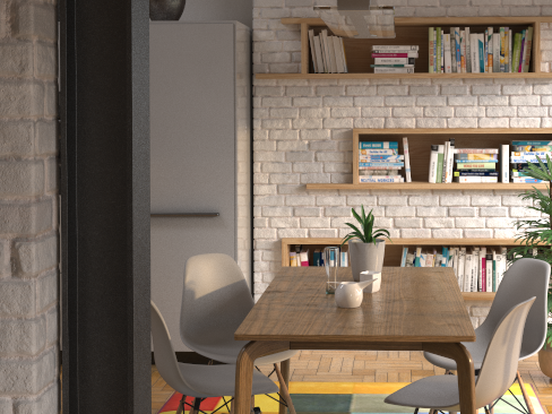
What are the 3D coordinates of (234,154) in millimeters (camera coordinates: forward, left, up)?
(5776, 235, 303)

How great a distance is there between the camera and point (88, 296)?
6.59 feet

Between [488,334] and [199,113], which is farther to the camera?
[199,113]

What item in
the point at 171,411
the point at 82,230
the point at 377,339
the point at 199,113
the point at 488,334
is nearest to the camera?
the point at 82,230

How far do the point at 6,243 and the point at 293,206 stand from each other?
4.46 metres

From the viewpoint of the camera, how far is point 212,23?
572 centimetres

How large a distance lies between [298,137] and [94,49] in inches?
169

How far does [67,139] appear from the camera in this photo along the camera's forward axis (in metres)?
1.93

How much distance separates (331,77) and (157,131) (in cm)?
111

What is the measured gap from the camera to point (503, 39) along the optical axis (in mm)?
6027

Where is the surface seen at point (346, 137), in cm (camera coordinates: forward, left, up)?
(618, -44, 43)

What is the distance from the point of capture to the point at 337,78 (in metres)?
6.12

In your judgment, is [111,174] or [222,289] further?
[222,289]

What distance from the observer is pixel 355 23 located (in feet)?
12.3

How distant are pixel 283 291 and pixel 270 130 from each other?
2.24 meters

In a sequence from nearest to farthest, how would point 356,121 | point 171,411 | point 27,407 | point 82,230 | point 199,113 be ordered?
point 27,407 → point 82,230 → point 171,411 → point 199,113 → point 356,121

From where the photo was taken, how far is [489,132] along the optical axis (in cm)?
600

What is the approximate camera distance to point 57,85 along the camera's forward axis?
76.4 inches

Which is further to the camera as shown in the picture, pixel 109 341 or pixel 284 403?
pixel 284 403

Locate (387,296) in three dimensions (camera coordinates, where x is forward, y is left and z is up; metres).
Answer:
(3.98, -0.44, -0.35)

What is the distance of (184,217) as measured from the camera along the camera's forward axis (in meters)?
5.84

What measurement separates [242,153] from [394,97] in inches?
39.3

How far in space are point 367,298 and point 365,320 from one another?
0.42 meters
